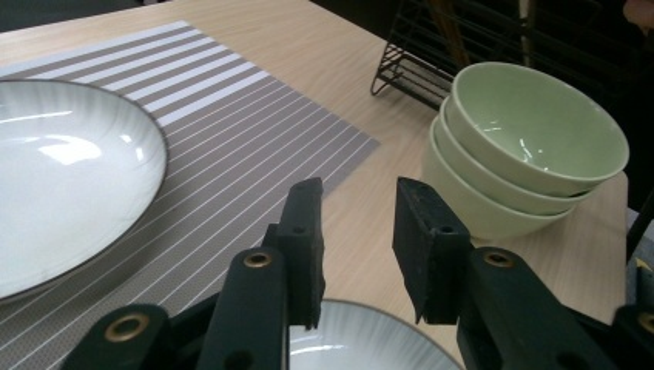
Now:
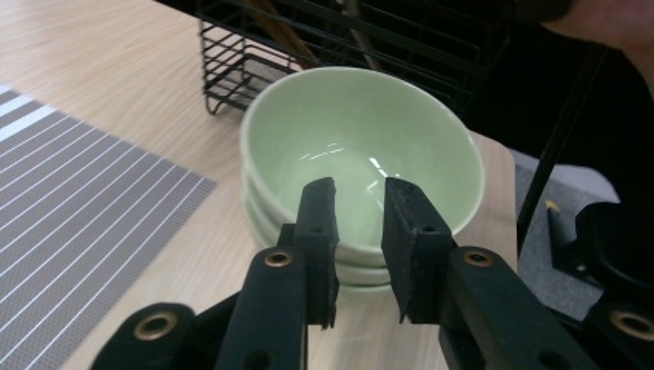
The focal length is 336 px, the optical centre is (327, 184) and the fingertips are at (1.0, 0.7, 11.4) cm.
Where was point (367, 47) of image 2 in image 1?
[530, 49]
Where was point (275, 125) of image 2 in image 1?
[451, 102]
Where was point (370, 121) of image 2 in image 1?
[526, 106]
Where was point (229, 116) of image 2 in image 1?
[385, 98]
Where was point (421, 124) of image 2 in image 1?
[569, 116]
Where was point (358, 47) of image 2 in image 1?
[521, 49]
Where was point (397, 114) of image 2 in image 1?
[550, 105]
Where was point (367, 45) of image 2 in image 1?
[530, 48]
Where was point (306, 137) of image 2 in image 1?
[472, 115]
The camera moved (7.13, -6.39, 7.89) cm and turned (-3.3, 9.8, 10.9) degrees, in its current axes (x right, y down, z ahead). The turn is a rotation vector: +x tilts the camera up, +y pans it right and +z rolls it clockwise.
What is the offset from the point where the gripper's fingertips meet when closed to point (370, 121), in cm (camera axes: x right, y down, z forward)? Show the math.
Same point in image 1: (526, 106)
Lens distortion: small
With the camera's turn undone = (526, 106) rotated by (3.3, -9.8, -10.9) degrees = (439, 63)
Shift in x = 439 − 370 = 69 px
Pixels from centre = 439 − 327 = 112 px
Depth = (focal length × move right − pixels from centre × move ahead) / shift = (336 × 7.13 − 112 × 7.89) / 69 = (2395.68 − 883.68) / 69 = 1512 / 69 = 21.9 cm
Right of the camera = (x − centre x) × depth / focal length = (370 − 327) × 21.9 / 336 = 2.8 cm
Down from the camera = (y − centre y) × depth / focal length = (121 − 184) × 21.9 / 336 = -4.1 cm
From the fingertips = (right, down, depth) − fingertips = (2.8, -4.1, 21.9) − (1.0, 0.7, 11.4) = (1.8, -4.8, 10.5) cm
Between the fingers? no
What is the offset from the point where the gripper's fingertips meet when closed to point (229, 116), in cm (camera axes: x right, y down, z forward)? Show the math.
Same point in image 1: (385, 98)
Lens distortion: small
With the camera's turn undone = (385, 98) rotated by (3.3, -9.8, -10.9) degrees = (309, 74)
Shift in x = 309 − 229 = 80 px
Pixels from centre = 309 − 327 = -18 px
Depth = (focal length × move right − pixels from centre × move ahead) / shift = (336 × 7.13 − (-18) × 7.89) / 80 = (2395.68 − (-142.02)) / 80 = 2537.7 / 80 = 31.7 cm
Right of the camera = (x − centre x) × depth / focal length = (229 − 327) × 31.7 / 336 = -9.2 cm
Down from the camera = (y − centre y) × depth / focal length = (116 − 184) × 31.7 / 336 = -6.4 cm
From the fingertips = (right, down, depth) − fingertips = (-9.2, -6.4, 31.7) − (1.0, 0.7, 11.4) = (-10.2, -7.1, 20.3) cm
Between the fingers? no
